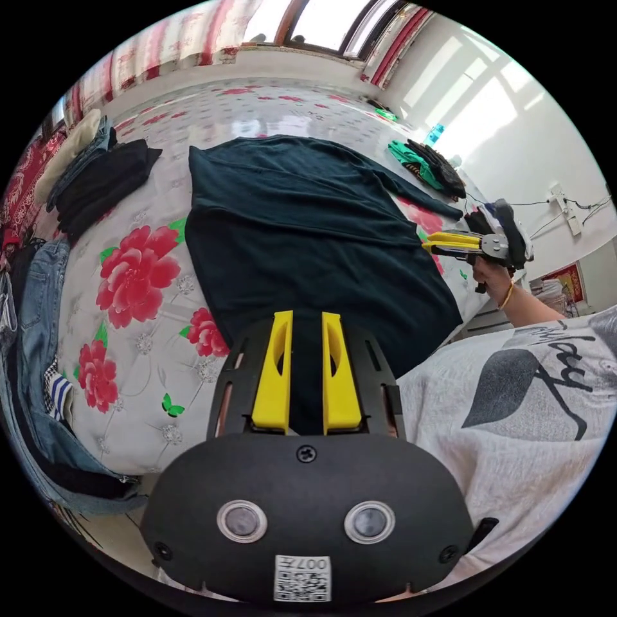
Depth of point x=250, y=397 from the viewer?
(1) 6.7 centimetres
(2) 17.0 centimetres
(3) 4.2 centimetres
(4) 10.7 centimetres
(1) 6.7 centimetres
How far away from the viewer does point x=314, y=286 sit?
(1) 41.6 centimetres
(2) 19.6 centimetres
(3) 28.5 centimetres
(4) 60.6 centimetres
(3) 28.5 centimetres
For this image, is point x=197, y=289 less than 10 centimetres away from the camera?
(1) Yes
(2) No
(2) No
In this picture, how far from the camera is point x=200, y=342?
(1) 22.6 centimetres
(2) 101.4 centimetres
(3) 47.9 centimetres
(1) 22.6 centimetres
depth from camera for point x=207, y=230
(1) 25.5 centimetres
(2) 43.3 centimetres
(1) 25.5 centimetres
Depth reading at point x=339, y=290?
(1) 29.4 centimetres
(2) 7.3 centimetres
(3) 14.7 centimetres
(1) 29.4 centimetres
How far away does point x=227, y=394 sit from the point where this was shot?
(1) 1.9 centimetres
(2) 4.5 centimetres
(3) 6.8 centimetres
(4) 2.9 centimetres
(3) 6.8 centimetres
